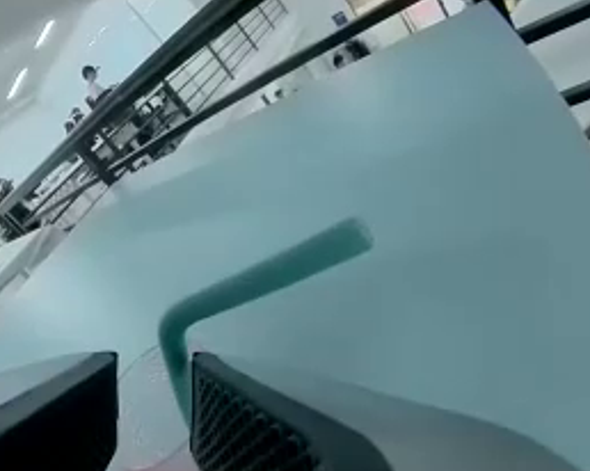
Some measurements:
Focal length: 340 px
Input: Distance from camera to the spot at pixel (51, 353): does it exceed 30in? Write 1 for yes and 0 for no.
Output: 0
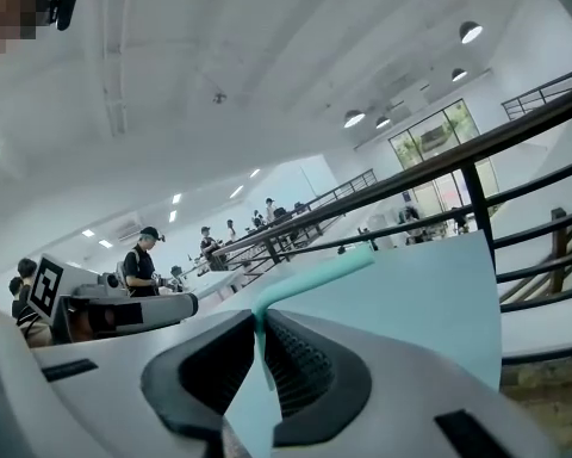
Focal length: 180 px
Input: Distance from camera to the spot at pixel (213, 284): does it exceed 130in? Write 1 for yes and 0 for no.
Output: 0
